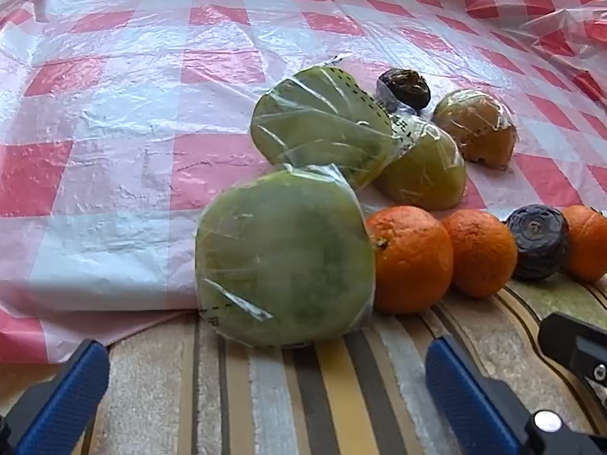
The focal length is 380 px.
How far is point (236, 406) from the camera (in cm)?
10.7
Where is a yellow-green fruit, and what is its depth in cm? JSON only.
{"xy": [427, 177], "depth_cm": 17.5}
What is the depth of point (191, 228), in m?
0.160
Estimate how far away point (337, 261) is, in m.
0.114
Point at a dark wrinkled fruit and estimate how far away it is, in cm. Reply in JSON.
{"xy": [406, 88], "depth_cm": 23.0}
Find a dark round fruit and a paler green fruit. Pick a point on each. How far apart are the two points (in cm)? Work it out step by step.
Dark round fruit: at (538, 228), depth ~ 15.6 cm
Paler green fruit: at (282, 248), depth ~ 12.0 cm
Gap across the image ~ 13.0 cm
Depth gap = 15.6 - 12.0 = 3.6 cm
Straight-line distance = sqrt(gap across the image**2 + depth gap**2) = sqrt(13.0**2 + 3.6**2) = 13.5 cm
